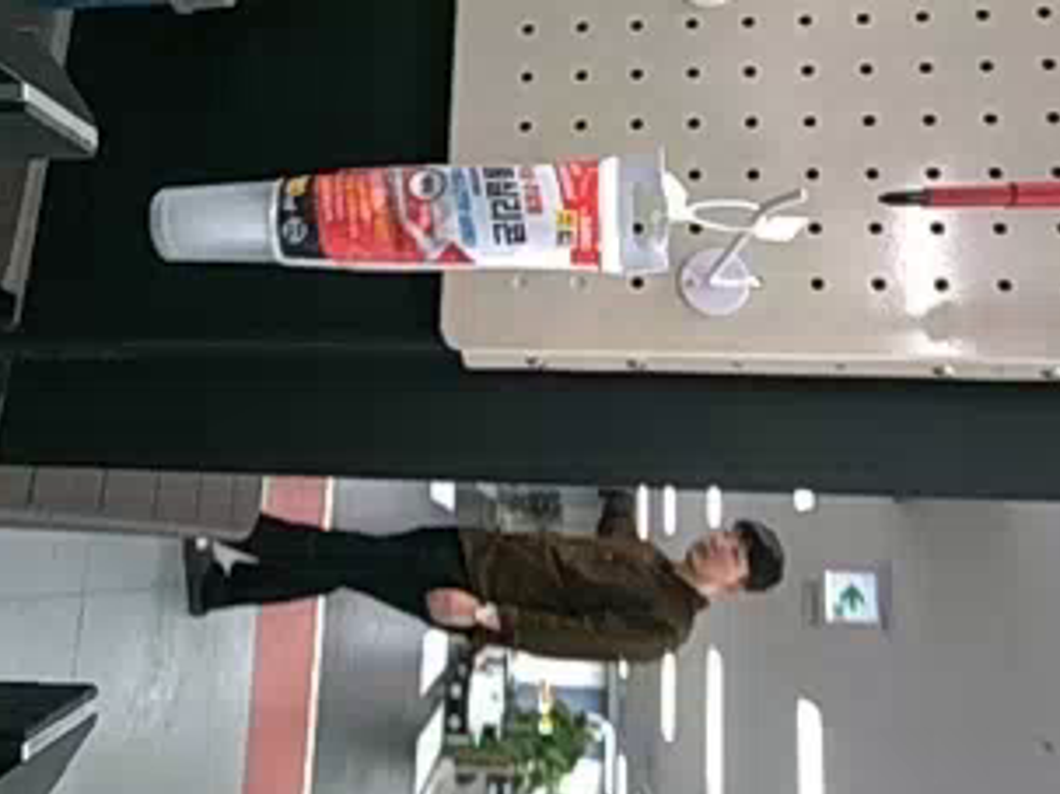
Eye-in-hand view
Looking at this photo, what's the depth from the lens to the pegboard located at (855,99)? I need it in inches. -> Close to 15.2in.
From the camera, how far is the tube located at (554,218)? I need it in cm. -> I'd estimate 28.9cm.
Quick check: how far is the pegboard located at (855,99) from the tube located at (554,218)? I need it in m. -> Just about 0.211m.
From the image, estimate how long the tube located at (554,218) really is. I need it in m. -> close to 0.199m
